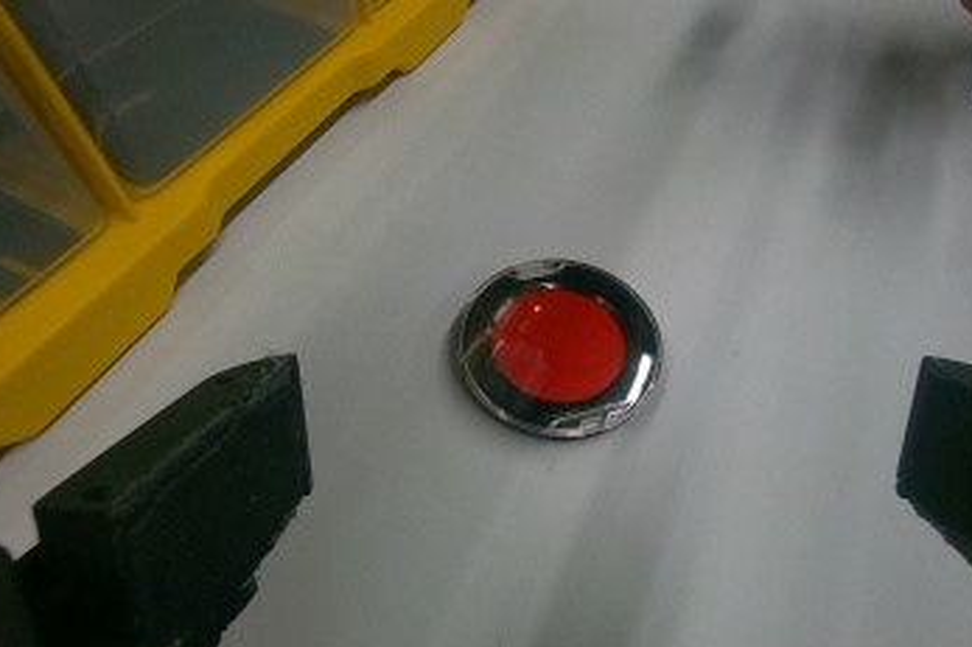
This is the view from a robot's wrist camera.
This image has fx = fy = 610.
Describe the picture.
A round, shiny object with a red centre and a dark rim lies on a pale surface between two dark gripper fingers, with part of a yellow-framed object at the upper left.
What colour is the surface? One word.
White
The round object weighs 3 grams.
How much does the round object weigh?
The round object weighs 3 grams.
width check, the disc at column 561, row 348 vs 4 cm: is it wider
Yes
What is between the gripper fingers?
A round object with a red centre is between the gripper fingers.
